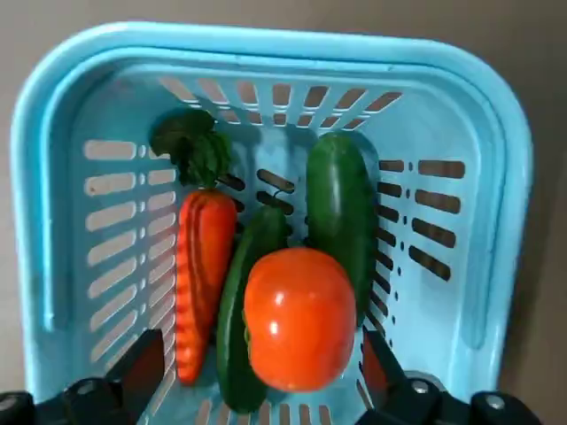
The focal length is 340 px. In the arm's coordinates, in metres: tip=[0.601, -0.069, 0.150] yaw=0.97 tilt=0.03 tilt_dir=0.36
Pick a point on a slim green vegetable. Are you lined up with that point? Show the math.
Slim green vegetable: at (237, 340)
Where the gripper would land: (268, 301)
Gap right in the picture ≈ -0.025 m
Gap up in the picture ≈ -0.054 m
Picture right, in the arm's axes = (cos(yaw), sin(yaw)) = (cos(0.97), sin(0.97)) = (0.565, 0.825)
Picture up, in the arm's axes = (-sin(yaw), cos(yaw)) = (-0.825, 0.565)
Move = gap right × picture right + gap up × picture up = -0.025 × (0.565, 0.825) + (-0.054) × (-0.825, 0.565) = (0.030, -0.051) m
Goal = tip + move = (0.601, -0.069) + (0.030, -0.051) = (0.631, -0.120) m
Length of the move = √(0.030² + (-0.051)²) = 0.059 m
Lined up (within 0.02 m)? 0.059 ≥ 0.02, so no
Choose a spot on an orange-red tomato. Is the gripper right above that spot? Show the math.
Orange-red tomato: at (301, 320)
Where the gripper would land: (268, 301)
Gap right in the picture ≈ 0.019 m
Gap up in the picture ≈ -0.009 m
Picture right, in the arm's axes = (cos(yaw), sin(yaw)) = (cos(0.97), sin(0.97)) = (0.565, 0.825)
Picture up, in the arm's axes = (-sin(yaw), cos(yaw)) = (-0.825, 0.565)
Move = gap right × picture right + gap up × picture up = 0.019 × (0.565, 0.825) + (-0.009) × (-0.825, 0.565) = (0.018, 0.011) m
Goal = tip + move = (0.601, -0.069) + (0.018, 0.011) = (0.619, -0.058) m
Length of the move = √(0.018² + 0.011²) = 0.021 m
Lined up (within 0.02 m)? 0.021 ≥ 0.02, so no
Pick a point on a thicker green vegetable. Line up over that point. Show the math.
Thicker green vegetable: at (338, 199)
Where the gripper would land: (268, 301)
Gap right in the picture ≈ 0.050 m
Gap up in the picture ≈ 0.053 m
Picture right, in the arm's axes = (cos(yaw), sin(yaw)) = (cos(0.97), sin(0.97)) = (0.565, 0.825)
Picture up, in the arm's axes = (-sin(yaw), cos(yaw)) = (-0.825, 0.565)
Move = gap right × picture right + gap up × picture up = 0.050 × (0.565, 0.825) + 0.053 × (-0.825, 0.565) = (-0.015, 0.071) m
Goal = tip + move = (0.601, -0.069) + (-0.015, 0.071) = (0.586, 0.002) m
Length of the move = √((-0.015)² + 0.071²) = 0.073 m
Already lined up (within 0.02 m)? 0.073 ≥ 0.02, so no
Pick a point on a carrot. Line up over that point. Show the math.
Carrot: at (202, 275)
Where the gripper would land: (268, 301)
Gap right in the picture ≈ -0.050 m
Gap up in the picture ≈ -0.004 m
Picture right, in the arm's axes = (cos(yaw), sin(yaw)) = (cos(0.97), sin(0.97)) = (0.565, 0.825)
Picture up, in the arm's axes = (-sin(yaw), cos(yaw)) = (-0.825, 0.565)
Move = gap right × picture right + gap up × picture up = -0.050 × (0.565, 0.825) + (-0.004) × (-0.825, 0.565) = (-0.025, -0.044) m
Goal = tip + move = (0.601, -0.069) + (-0.025, -0.044) = (0.576, -0.113) m
Length of the move = √((-0.025)² + (-0.044)²) = 0.051 m
Already lined up (within 0.02 m)? 0.051 ≥ 0.02, so no
